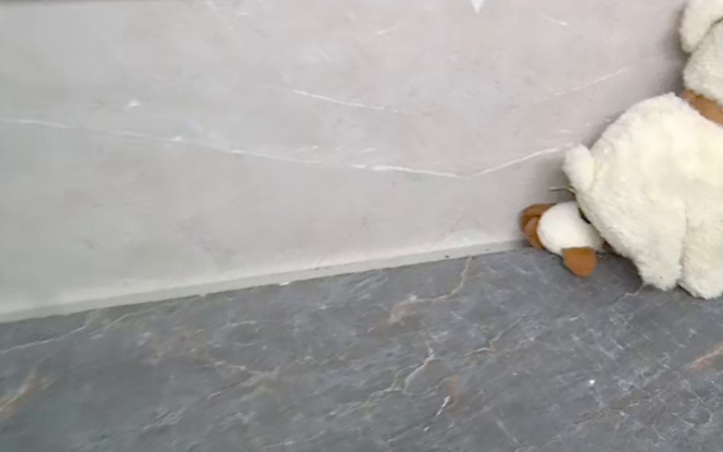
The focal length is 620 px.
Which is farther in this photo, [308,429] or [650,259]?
[650,259]

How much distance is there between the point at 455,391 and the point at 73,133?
0.323 metres

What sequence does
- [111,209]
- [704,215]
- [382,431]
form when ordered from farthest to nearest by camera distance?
[111,209] > [704,215] > [382,431]

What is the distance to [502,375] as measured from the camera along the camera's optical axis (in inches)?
17.62

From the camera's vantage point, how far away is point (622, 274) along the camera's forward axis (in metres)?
0.528

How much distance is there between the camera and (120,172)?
52.0cm

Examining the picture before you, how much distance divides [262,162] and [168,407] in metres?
0.191

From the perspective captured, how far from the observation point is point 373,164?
1.789 ft

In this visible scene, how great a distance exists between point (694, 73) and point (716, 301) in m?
0.182

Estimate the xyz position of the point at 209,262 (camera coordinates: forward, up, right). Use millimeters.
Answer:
(571, -32, -124)

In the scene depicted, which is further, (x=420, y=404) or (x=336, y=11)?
(x=336, y=11)

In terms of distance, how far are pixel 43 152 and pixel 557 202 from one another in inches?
16.60

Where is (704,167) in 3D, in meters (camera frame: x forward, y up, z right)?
(0.456, 0.044, 0.271)

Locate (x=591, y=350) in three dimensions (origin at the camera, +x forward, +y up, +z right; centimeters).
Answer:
(45.9, -9.1, 18.2)

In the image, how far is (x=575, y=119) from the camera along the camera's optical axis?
1.801 feet

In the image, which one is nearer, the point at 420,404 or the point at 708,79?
the point at 420,404

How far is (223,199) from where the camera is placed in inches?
21.37

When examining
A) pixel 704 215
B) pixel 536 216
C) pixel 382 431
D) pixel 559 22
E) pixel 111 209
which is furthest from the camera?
pixel 536 216

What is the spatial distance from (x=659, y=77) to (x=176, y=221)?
1.418ft

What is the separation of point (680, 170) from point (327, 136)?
28.2 cm

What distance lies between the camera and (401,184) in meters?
0.559

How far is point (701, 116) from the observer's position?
466mm

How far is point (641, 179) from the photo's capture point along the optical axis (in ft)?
1.542
